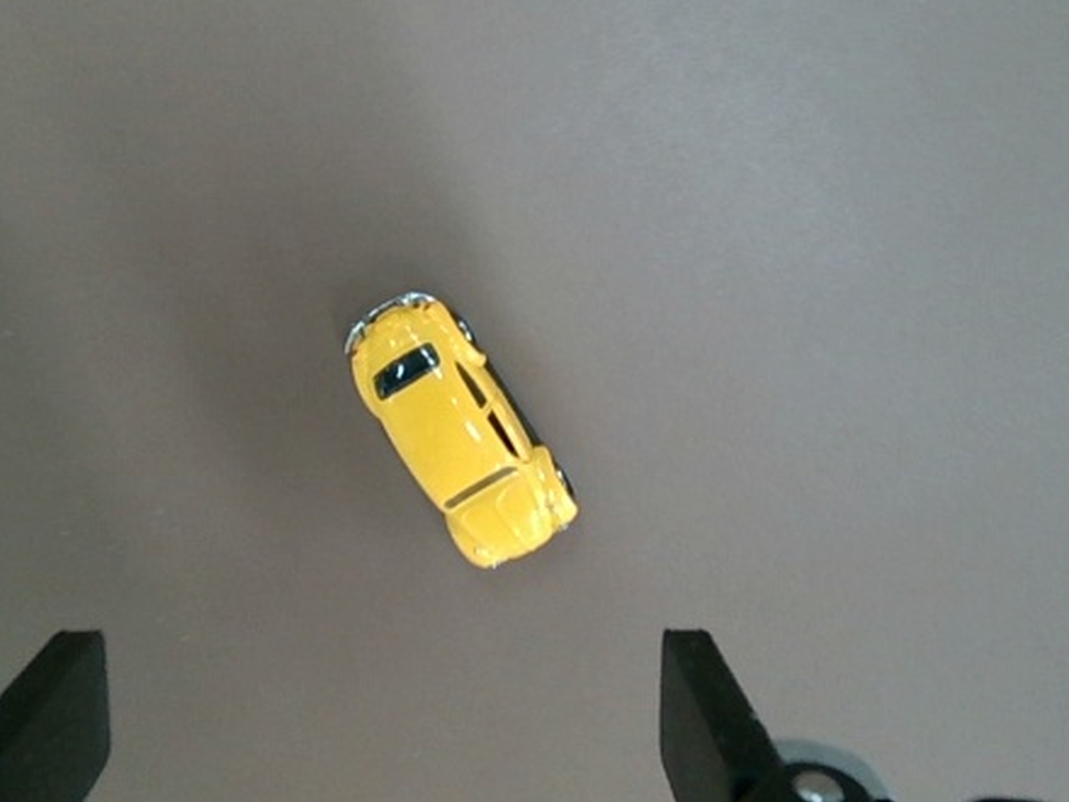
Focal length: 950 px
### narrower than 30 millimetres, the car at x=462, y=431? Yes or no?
No

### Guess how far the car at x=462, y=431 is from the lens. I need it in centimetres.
Approximately 33.1 centimetres.

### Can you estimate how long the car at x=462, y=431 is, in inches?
About 4.2 inches.

